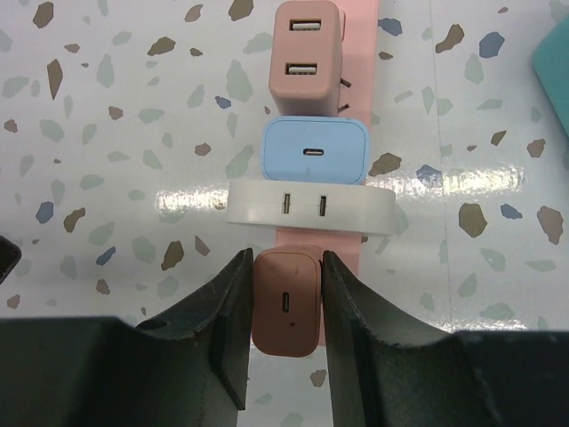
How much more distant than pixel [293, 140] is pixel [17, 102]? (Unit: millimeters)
100 mm
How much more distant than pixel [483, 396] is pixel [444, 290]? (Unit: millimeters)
164 mm
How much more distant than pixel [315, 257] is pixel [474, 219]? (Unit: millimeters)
62 mm
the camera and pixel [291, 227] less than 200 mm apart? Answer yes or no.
yes
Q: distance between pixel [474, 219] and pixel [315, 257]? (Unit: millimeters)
113 mm
